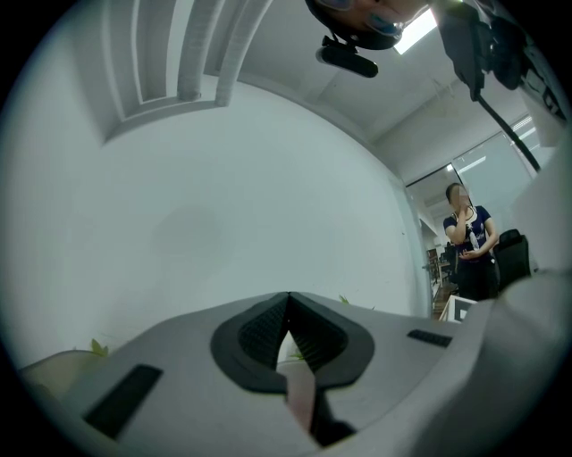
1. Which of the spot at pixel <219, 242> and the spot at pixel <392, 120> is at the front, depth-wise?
the spot at pixel <219, 242>
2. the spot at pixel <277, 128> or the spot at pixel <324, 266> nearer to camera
the spot at pixel <324, 266>
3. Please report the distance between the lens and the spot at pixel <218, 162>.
roughly 479 millimeters
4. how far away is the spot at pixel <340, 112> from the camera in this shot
roughly 1234 millimeters
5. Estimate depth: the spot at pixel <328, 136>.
roughly 951 millimeters
